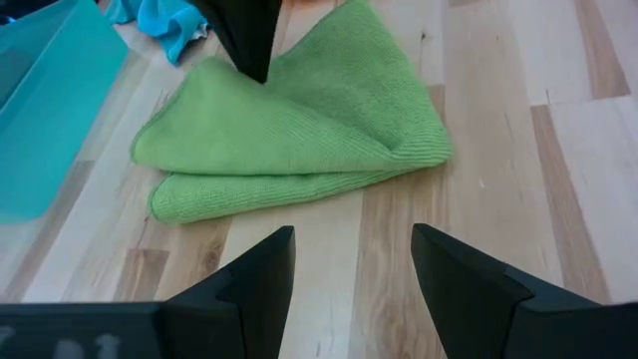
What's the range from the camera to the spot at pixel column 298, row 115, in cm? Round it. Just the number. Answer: 19
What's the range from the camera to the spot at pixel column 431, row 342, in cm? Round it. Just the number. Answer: 14
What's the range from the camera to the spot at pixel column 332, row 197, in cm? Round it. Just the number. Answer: 19
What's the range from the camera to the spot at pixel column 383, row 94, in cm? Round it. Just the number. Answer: 20
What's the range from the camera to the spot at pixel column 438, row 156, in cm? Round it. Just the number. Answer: 17
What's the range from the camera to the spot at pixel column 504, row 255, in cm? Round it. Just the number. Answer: 15
